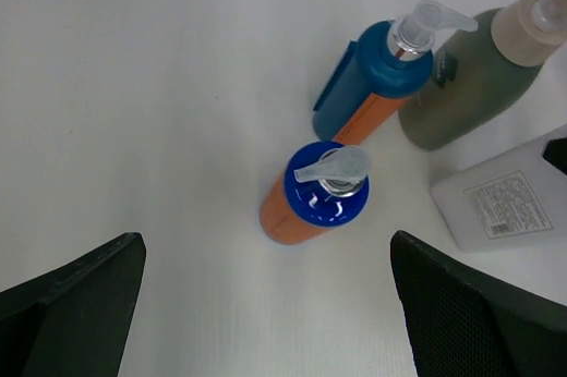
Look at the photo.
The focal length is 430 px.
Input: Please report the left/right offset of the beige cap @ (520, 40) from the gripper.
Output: Looks like 0.170 metres right.
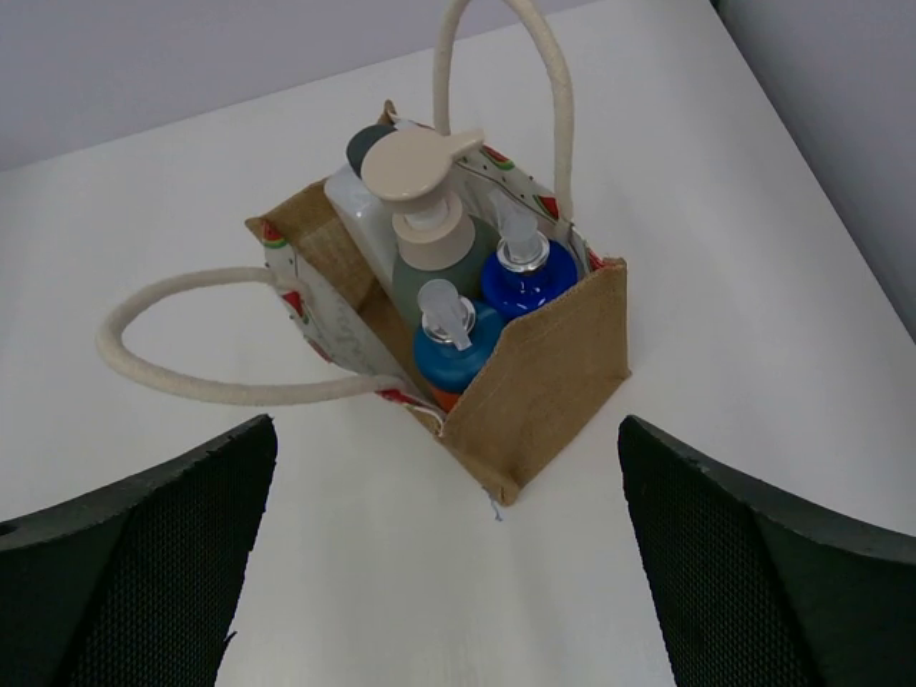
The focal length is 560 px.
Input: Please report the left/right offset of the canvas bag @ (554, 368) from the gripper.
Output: Looks like 0.061 metres right.
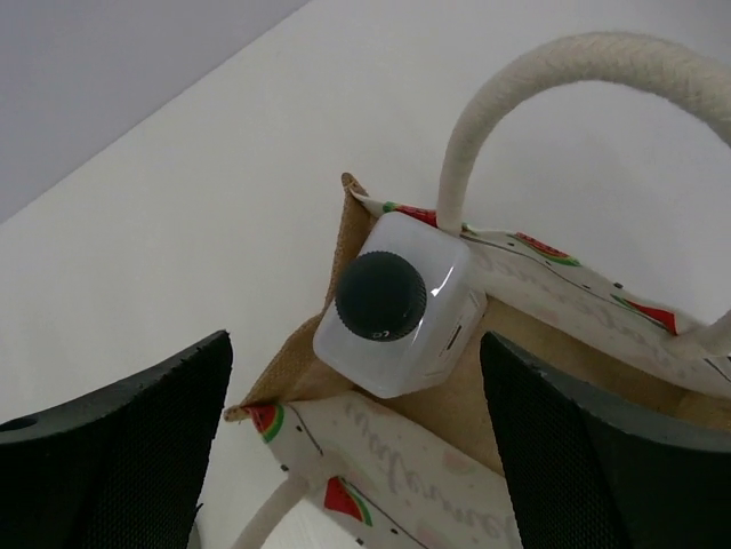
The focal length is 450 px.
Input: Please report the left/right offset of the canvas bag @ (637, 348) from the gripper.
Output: Looks like 0.153 metres right.
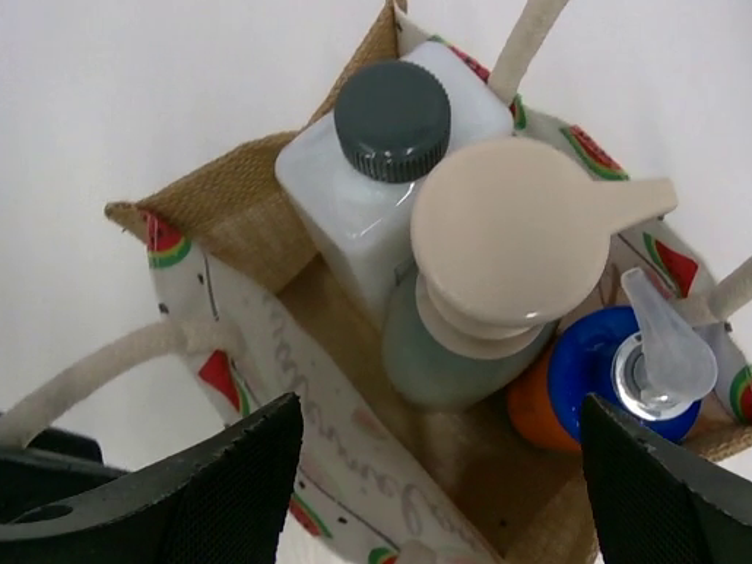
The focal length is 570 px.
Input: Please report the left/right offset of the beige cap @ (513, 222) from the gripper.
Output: Looks like 0.018 metres right.
